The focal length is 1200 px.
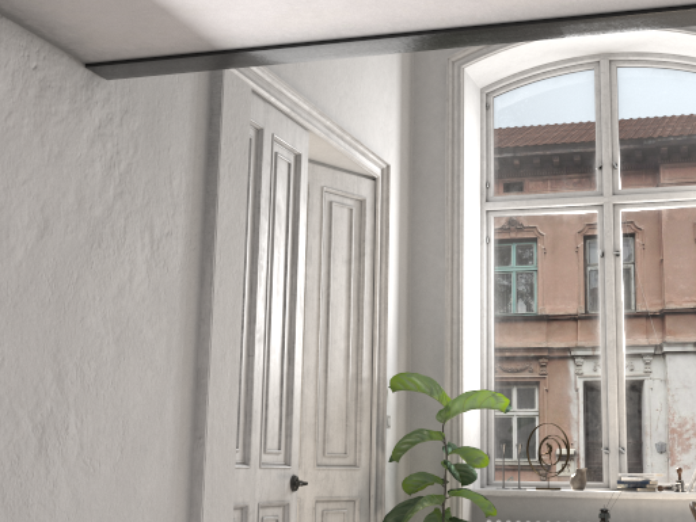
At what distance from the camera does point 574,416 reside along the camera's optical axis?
797cm

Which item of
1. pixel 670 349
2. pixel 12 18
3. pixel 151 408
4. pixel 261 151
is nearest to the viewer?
pixel 12 18

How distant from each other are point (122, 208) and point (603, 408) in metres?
4.35

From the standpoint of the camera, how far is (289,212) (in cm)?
616

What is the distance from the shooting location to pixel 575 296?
810cm

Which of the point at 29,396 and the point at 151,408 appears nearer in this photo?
the point at 29,396

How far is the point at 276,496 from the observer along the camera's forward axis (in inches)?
231

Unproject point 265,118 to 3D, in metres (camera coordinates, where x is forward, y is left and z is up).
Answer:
(5.88, 0.40, 0.70)

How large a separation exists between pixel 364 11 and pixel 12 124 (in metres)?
1.19

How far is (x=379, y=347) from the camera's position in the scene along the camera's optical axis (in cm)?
730

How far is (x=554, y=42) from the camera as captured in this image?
8.03 metres

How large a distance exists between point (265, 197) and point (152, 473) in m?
1.64

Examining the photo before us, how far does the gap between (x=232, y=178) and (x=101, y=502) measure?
5.54 feet

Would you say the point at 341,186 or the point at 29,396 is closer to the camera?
the point at 29,396

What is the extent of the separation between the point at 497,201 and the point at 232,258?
11.0 feet

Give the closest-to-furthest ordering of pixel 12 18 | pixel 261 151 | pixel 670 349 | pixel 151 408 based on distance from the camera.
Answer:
pixel 12 18 < pixel 151 408 < pixel 261 151 < pixel 670 349

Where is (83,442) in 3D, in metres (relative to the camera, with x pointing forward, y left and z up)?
(4.26, 0.91, -0.63)

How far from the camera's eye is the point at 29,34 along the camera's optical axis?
13.2 feet

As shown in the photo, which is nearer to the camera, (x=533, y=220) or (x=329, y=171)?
(x=329, y=171)

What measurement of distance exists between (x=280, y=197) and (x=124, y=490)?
2.01 meters

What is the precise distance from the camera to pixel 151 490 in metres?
4.70

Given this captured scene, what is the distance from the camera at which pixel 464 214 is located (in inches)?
313

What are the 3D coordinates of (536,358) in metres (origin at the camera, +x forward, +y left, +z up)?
(8.12, -1.28, -0.66)
